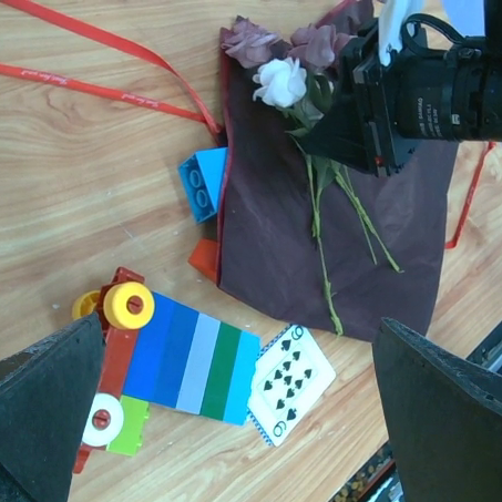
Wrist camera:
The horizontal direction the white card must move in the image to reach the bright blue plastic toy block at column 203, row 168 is left.
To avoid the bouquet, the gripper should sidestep left.
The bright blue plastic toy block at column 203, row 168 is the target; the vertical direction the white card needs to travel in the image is up.
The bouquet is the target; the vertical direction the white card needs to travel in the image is up.
